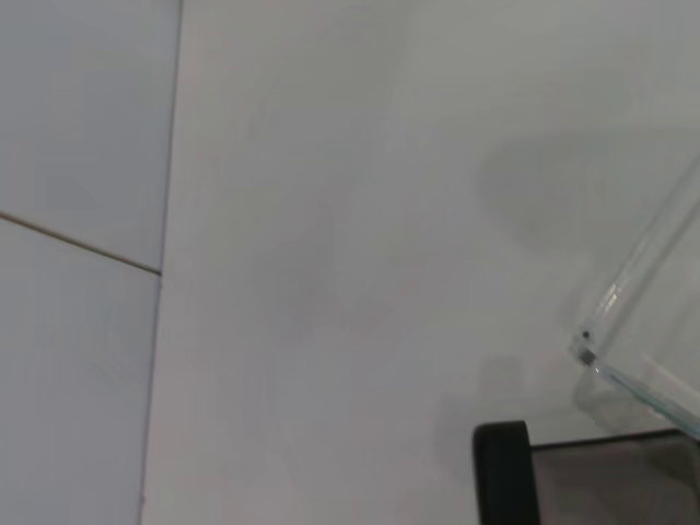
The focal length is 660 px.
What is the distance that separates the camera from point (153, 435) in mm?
402

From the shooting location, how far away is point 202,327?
0.407 meters

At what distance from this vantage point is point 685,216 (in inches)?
10.40

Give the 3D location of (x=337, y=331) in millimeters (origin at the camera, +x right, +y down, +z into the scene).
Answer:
(-3, 34, 345)

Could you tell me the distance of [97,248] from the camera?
0.406 meters

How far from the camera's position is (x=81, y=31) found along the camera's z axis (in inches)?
17.17

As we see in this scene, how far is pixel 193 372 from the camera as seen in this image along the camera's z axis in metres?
0.400

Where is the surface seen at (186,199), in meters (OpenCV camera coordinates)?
(-0.107, -0.045, 0.454)

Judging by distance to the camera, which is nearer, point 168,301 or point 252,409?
point 252,409

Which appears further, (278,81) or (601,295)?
(278,81)

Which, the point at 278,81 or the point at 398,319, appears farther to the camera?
the point at 278,81

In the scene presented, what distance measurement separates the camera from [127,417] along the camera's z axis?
1.297 feet

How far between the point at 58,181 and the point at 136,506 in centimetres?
19.5

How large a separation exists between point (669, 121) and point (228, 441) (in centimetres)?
26.8

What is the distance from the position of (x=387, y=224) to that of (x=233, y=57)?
20.5 cm

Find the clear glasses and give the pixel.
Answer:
(646,328)

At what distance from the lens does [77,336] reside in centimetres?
38.1

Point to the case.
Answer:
(503, 476)

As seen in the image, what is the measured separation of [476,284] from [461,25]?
146mm
